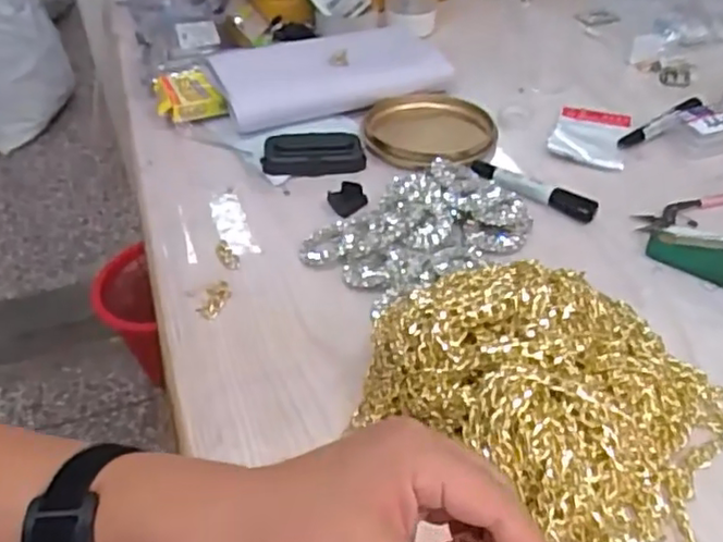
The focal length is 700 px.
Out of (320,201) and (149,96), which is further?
(149,96)

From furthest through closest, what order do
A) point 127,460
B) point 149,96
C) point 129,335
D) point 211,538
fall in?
point 129,335, point 149,96, point 127,460, point 211,538

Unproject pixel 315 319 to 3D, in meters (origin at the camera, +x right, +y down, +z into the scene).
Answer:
(-0.039, 0.041, 0.585)

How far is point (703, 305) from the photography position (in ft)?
1.941

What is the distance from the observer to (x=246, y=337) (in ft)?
1.891

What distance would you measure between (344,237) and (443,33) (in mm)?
510

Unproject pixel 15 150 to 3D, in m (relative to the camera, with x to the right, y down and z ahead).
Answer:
(-1.056, -0.368, 2.139)

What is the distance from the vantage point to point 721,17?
958 mm

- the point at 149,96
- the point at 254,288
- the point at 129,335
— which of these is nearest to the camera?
the point at 254,288

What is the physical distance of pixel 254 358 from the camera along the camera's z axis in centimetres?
55.6

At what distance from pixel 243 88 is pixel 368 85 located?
0.145 meters

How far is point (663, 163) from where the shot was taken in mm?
726

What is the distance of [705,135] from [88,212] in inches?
64.23

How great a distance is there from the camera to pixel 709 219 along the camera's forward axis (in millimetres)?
663

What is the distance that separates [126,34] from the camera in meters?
0.979

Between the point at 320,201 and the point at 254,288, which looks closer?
the point at 254,288

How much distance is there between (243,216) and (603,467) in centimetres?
41.4

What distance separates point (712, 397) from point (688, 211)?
0.229 meters

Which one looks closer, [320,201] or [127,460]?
[127,460]

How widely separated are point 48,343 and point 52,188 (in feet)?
2.133

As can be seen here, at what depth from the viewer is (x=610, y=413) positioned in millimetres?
432

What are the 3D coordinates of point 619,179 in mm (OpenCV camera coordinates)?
(263, -94, 707)

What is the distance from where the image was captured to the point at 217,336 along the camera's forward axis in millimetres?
579
